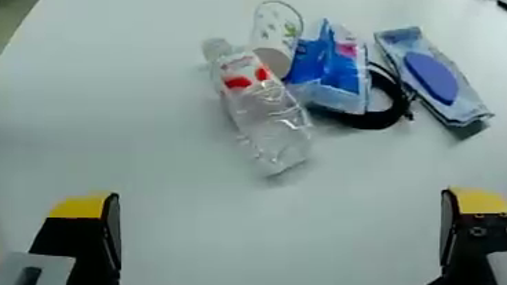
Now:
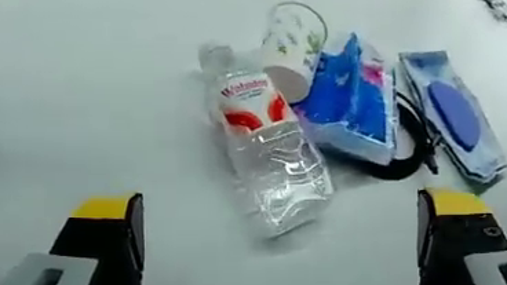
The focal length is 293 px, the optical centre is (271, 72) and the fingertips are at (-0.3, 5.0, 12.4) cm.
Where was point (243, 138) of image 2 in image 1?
[239, 98]
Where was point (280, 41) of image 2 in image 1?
[263, 30]
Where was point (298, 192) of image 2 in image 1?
[290, 140]
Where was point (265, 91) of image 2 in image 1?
[252, 62]
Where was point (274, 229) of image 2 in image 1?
[273, 169]
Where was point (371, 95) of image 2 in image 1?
[344, 64]
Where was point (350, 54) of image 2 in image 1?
[324, 35]
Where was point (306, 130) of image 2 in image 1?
[291, 93]
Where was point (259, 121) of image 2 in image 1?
[249, 81]
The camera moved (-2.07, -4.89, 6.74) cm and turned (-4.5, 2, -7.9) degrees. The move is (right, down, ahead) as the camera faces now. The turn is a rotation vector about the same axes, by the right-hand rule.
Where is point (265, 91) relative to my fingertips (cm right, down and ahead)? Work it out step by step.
Match in image 1: (252, 62)
Lens distortion: small
Without the rotation = (252, 62) rotated by (4.5, -2, 7.9) degrees = (245, 36)
Parallax in y = 36 - 91 = -55 px
Pixels from centre = 36 - 72 = -36 px
Depth = (focal length · move down - pixels from centre · move ahead) / parallax = (293 · (-4.89) - (-36) · 6.74) / (-55) = (-1432.77 - (-242.64)) / (-55) = -1190.13 / (-55) = 21.6 cm
Right of the camera = (x - centre x) · depth / focal length = (265 - 271) · 21.6 / 293 = -0.4 cm
Down from the camera = (y - centre y) · depth / focal length = (91 - 72) · 21.6 / 293 = 1.4 cm
Offset = (right, down, depth) - fingertips = (-0.4, 1.4, 21.6) - (-0.3, 5.0, 12.4) = (-0.1, -3.6, 9.2) cm
Between the fingers? no
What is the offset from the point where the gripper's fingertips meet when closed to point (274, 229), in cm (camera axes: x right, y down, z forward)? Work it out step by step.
Match in image 1: (273, 169)
Lens distortion: too large to triangulate
Depth ≈ 19.4 cm
Right of the camera ≈ 0.3 cm
Down from the camera ≈ 11.5 cm
Offset = (right, down, depth) - fingertips = (0.3, 11.5, 19.4) - (-0.3, 5.0, 12.4) = (0.6, 6.5, 7.0) cm
Between the fingers? no
